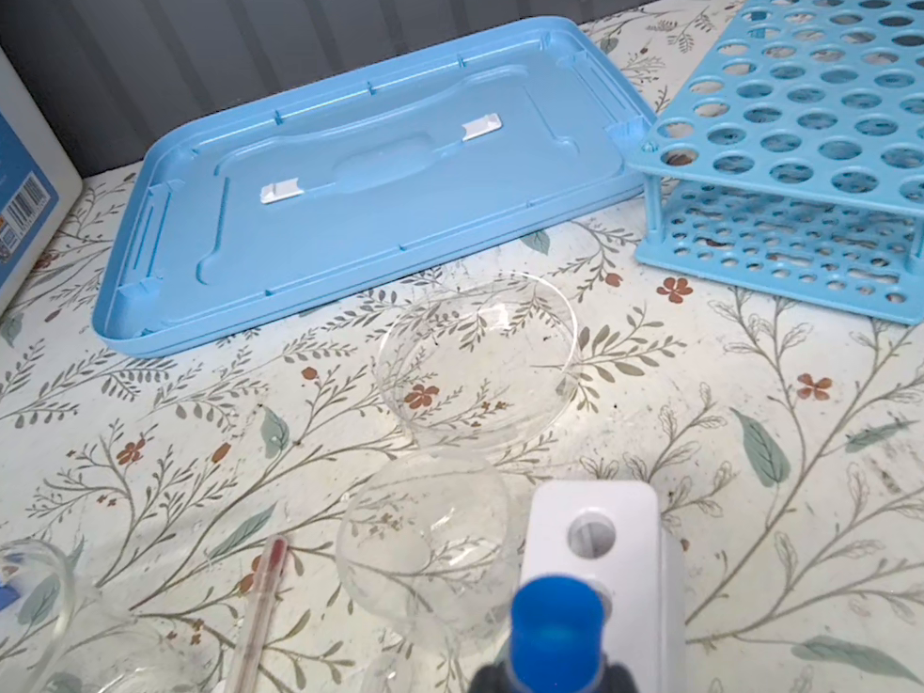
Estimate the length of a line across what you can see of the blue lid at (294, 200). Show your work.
Physical size ≈ 34.0 cm
Endpoints: (108, 261), (634, 89)
Size in pixels = √((634 − 108)² + (261 − 89)²) = 553 px
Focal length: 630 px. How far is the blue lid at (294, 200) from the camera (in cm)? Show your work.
Distance = focal length × physical size ÷ size in pixels = 630 × 34.0 ÷ 553 = 38.7 cm
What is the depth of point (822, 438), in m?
0.237
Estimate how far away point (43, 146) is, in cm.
44.0
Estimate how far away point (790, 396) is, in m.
0.251
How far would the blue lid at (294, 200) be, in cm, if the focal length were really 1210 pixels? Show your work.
Distance = focal length × physical size ÷ size in pixels = 1210 × 34.0 ÷ 553 = 74.4 cm
